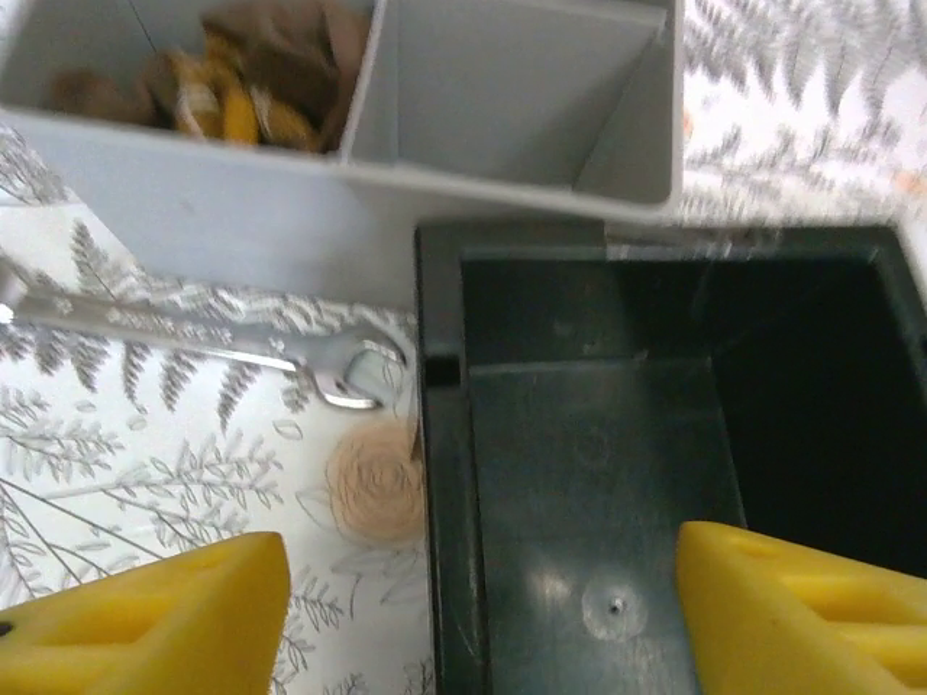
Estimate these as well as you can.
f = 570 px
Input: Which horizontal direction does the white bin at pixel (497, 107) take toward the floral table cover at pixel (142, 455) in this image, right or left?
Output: left
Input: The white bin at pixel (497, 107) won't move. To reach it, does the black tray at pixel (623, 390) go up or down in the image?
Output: up
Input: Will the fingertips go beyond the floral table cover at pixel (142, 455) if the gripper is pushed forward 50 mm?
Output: no
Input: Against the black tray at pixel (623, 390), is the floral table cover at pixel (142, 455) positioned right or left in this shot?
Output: left
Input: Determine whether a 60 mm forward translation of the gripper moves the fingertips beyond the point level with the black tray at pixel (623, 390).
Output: no
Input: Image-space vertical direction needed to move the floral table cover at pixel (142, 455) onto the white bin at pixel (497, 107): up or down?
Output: up
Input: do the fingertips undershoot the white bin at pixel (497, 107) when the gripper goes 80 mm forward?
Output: yes
